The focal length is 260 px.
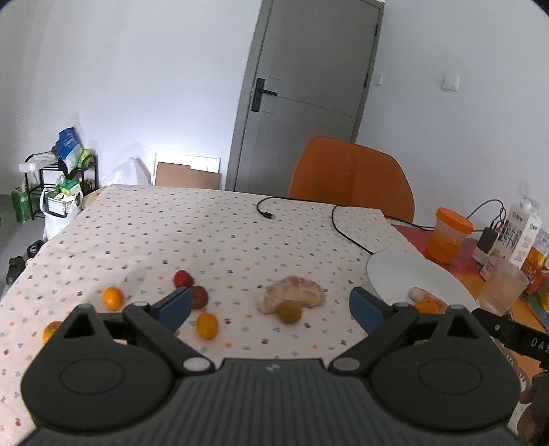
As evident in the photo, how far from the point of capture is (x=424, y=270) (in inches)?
15.11

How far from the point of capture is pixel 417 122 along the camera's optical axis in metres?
1.126

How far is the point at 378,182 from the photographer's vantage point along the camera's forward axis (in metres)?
0.843

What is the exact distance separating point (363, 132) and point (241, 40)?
3.462 feet

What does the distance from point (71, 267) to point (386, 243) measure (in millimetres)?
570

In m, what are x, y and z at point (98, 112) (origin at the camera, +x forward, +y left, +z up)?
(1.344, 1.220, 0.821)

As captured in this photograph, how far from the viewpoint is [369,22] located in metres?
1.324

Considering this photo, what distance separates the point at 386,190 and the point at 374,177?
2.47 inches

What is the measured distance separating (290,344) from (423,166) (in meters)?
1.213

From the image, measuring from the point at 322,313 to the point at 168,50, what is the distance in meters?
1.763

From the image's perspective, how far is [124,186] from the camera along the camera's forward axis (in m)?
0.510

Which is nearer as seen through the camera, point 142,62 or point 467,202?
point 467,202

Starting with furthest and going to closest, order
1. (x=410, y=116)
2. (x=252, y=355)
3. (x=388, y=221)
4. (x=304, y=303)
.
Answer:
1. (x=410, y=116)
2. (x=388, y=221)
3. (x=304, y=303)
4. (x=252, y=355)

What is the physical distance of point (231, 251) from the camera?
37.4 cm

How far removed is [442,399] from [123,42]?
6.606 feet

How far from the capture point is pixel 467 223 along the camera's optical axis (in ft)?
1.512

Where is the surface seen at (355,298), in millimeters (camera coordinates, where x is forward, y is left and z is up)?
(128, -44, -37)

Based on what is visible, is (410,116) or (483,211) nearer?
(483,211)

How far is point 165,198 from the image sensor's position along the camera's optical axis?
48.9cm

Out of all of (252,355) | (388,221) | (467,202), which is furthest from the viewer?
(467,202)

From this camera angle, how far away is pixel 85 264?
0.268 metres

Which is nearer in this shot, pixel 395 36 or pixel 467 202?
pixel 467 202

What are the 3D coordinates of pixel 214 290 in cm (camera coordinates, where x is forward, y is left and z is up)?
(29.5, 7.0, -7.3)
